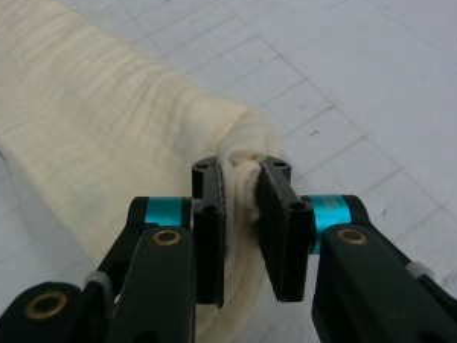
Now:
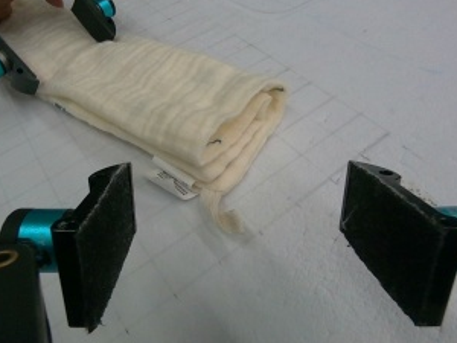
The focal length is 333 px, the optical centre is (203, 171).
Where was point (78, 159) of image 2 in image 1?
[23, 243]
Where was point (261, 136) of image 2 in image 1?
hidden
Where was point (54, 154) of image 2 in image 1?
out of view
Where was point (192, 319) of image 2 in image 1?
out of view
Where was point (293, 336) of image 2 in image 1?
out of view
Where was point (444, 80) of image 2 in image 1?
out of view
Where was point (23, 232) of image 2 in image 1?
on the gripper
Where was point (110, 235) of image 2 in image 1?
on the gripper
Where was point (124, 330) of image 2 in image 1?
out of view
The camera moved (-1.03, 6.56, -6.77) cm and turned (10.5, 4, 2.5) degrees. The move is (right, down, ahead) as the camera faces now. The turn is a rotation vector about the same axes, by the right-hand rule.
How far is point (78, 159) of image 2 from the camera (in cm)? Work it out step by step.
Same point in image 1: (23, 243)
Lens distortion: small
Without the rotation = (23, 243) rotated by (-10.5, -4, -2.5) degrees = (-16, 325)
Parallax in y = 325 − 159 = 166 px
Pixels from centre = 325 − 171 = 154 px
Depth = (focal length × move down − pixels from centre × move ahead) ÷ parallax = (333 × 6.56 − 154 × (-6.77)) ÷ 166 = (2184.48 − (-1042.58)) ÷ 166 = 3227.06 ÷ 166 = 19.4 cm
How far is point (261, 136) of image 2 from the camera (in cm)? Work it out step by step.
Same point in image 1: hidden, so can't triangulate
Estimated depth ≈ 18.9 cm
